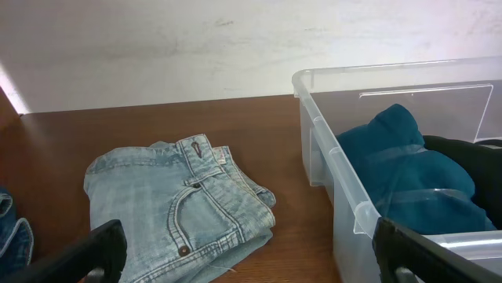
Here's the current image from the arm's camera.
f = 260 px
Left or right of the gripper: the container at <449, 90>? The container? right.
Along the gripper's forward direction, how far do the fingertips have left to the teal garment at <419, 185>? Looks like 5.3 inches.
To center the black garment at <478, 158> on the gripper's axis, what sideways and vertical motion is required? In the gripper's own frame, pointing the fingers straight at the black garment at <478, 158> calls for a shift of 10.2 inches to the right and 2.8 inches down.
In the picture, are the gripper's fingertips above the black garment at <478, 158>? No.
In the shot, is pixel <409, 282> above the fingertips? No.
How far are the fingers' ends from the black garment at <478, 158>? roughly 12.8 inches
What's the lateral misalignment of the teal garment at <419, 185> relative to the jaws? For the teal garment at <419, 185>: 6.5 inches to the right.
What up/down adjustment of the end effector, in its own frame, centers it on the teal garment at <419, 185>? The gripper's vertical error to the teal garment at <419, 185>, expressed in its own frame, is 3.0 inches down.
